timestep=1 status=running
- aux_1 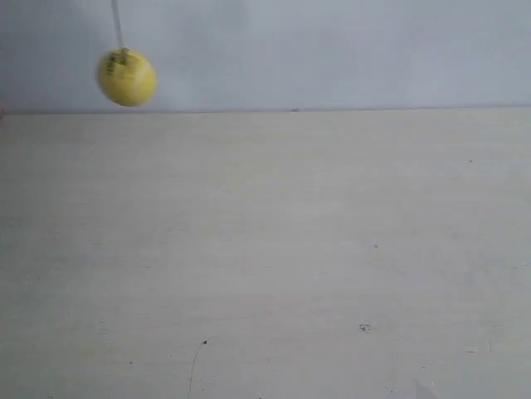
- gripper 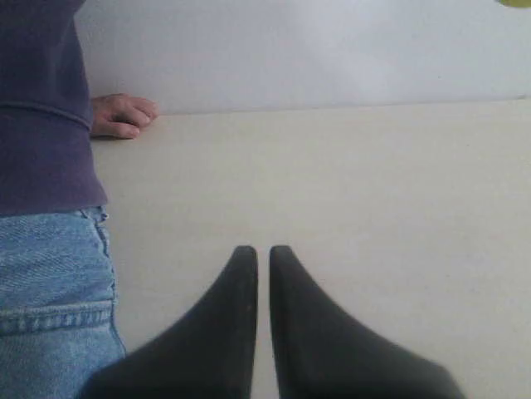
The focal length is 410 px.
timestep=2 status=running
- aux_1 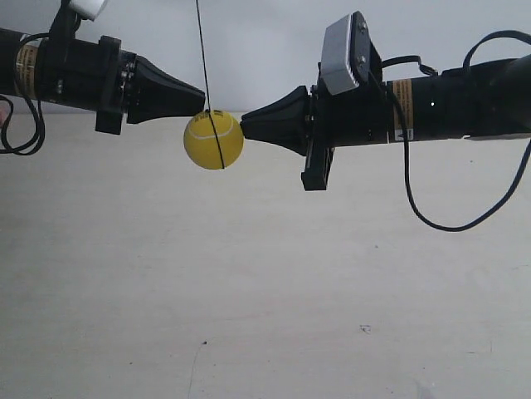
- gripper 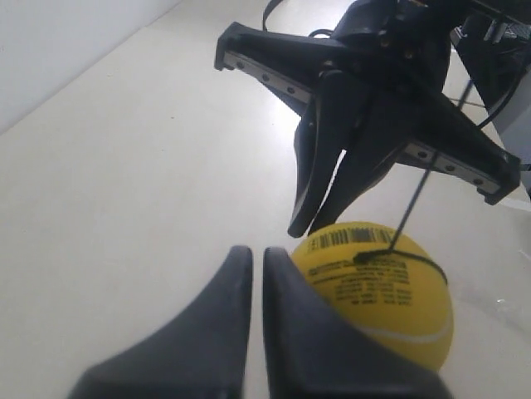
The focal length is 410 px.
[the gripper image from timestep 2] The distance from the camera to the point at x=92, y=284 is 365 mm.
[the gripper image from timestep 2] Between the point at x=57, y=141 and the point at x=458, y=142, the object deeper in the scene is the point at x=57, y=141.
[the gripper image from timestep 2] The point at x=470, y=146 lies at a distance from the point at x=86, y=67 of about 590 mm.
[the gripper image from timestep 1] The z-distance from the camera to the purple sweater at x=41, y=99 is 186 mm.
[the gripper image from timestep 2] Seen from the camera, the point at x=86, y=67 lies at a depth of 632 mm.
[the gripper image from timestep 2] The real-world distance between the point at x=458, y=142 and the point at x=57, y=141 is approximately 462 mm.
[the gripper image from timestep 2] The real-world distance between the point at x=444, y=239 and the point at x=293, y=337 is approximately 448 mm.
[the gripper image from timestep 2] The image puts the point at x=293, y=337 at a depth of 67 mm.
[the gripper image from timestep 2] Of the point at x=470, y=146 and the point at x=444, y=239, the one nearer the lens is the point at x=470, y=146.
